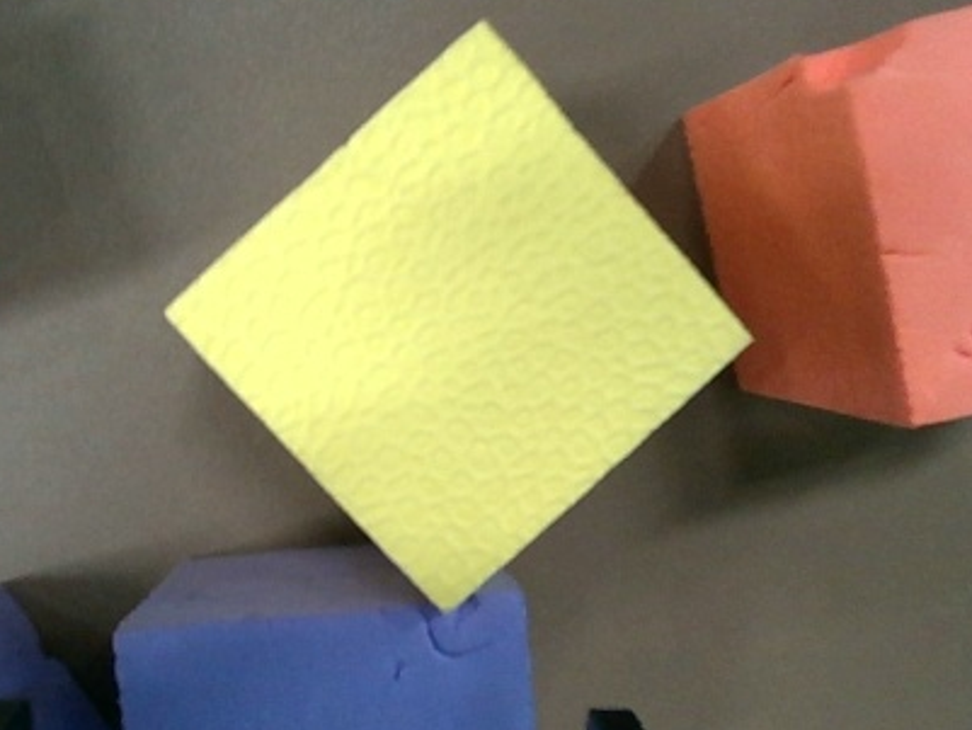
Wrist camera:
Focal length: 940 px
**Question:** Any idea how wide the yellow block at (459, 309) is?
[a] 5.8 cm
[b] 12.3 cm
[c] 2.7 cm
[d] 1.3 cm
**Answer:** a

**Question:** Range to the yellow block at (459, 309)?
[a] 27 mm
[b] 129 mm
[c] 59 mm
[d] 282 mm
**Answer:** b

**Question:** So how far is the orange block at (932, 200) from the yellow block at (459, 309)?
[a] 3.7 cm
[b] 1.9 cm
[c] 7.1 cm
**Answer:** c

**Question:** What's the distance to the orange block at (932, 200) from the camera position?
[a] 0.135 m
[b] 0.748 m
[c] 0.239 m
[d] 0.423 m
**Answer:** a

